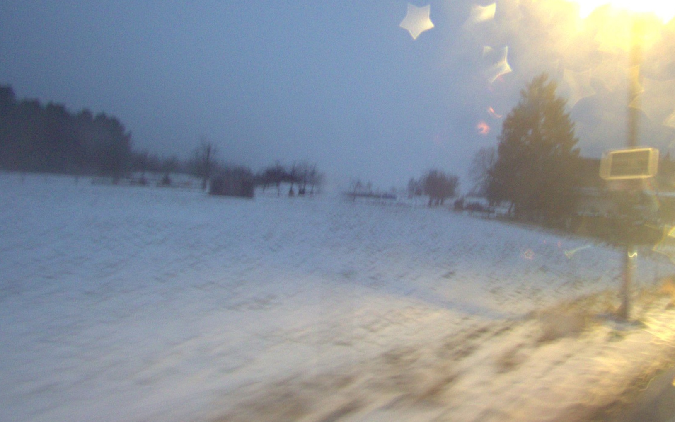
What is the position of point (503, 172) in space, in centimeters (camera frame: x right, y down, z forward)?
(2123, -471, 5203)

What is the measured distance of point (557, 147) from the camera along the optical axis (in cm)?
4834

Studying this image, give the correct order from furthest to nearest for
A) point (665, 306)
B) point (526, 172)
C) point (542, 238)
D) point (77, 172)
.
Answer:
point (77, 172)
point (526, 172)
point (542, 238)
point (665, 306)

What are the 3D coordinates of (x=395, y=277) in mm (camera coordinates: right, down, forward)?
(1597, 1723, 11068)

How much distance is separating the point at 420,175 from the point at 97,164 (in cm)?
5954

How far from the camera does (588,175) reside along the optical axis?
51.5 m

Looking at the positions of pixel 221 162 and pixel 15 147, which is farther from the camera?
pixel 221 162

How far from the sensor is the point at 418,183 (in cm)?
7577

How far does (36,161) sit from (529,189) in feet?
214

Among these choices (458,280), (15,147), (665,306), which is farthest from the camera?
(15,147)

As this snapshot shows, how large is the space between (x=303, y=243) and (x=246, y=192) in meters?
46.1

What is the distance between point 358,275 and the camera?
10832mm

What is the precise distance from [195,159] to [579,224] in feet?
207

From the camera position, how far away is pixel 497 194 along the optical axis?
52041 mm

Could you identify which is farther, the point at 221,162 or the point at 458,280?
the point at 221,162

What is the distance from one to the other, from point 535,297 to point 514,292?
74cm

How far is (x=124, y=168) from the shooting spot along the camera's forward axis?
256 feet

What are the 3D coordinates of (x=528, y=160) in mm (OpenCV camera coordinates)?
(23531, -5994, 49932)

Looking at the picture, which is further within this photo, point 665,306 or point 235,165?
point 235,165

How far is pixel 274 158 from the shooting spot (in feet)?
248

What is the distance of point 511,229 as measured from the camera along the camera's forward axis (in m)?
32.2

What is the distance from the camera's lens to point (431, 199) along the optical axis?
7627 centimetres

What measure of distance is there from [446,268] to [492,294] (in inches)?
137
